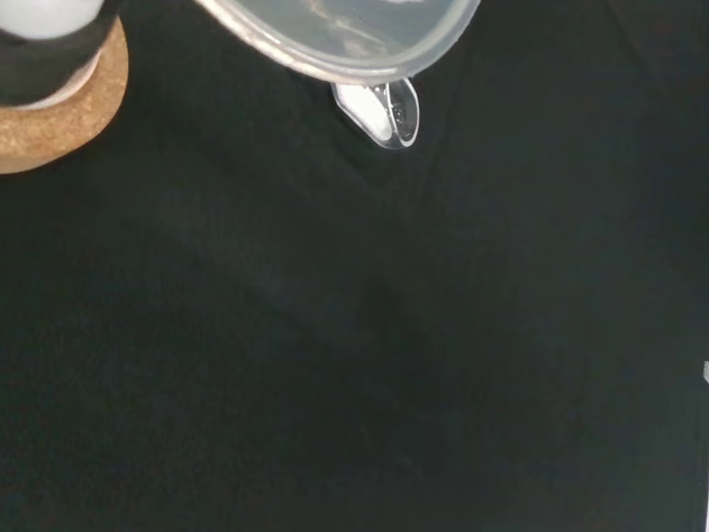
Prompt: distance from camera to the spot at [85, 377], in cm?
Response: 24.7 cm.

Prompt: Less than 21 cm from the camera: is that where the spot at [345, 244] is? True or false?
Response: False.

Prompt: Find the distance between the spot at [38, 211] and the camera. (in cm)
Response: 24.0 cm.

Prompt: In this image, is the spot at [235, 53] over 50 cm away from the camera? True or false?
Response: False.

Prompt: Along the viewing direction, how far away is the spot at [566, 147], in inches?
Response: 20.7 in.

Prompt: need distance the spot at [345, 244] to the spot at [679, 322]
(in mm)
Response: 447 mm.

